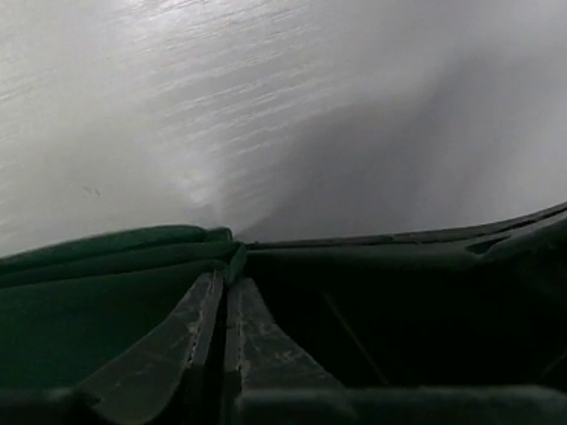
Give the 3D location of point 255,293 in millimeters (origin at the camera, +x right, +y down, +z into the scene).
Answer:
(-6, 18, 128)

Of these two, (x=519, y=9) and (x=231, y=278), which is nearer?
(x=231, y=278)

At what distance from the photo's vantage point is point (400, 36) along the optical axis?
0.17 metres

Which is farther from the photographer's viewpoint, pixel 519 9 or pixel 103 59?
pixel 519 9

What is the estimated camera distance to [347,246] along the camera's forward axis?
0.14 m

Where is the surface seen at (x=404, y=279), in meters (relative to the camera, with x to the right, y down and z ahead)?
(0.026, 0.014, 0.128)

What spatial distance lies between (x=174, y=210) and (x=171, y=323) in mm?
56

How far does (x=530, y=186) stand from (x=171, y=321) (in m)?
0.14

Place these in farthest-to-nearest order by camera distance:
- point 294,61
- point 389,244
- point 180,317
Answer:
point 294,61, point 389,244, point 180,317

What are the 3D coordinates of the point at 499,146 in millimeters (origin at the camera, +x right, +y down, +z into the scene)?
(67, -20, 189)

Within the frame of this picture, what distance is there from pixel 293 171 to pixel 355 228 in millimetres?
28

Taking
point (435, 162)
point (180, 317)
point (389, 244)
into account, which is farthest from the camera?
point (435, 162)

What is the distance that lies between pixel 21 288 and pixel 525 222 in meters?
0.12

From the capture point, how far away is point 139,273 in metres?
0.15

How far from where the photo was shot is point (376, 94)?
0.17 m

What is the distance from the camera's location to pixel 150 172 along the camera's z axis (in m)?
0.15

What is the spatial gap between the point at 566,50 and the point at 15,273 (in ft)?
0.57

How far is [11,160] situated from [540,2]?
0.508 ft

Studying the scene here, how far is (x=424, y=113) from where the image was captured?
0.18 metres

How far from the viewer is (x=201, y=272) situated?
6.25 inches

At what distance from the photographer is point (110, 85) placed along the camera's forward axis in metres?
0.14

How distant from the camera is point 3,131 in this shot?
0.14m

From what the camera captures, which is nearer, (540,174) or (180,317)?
(180,317)
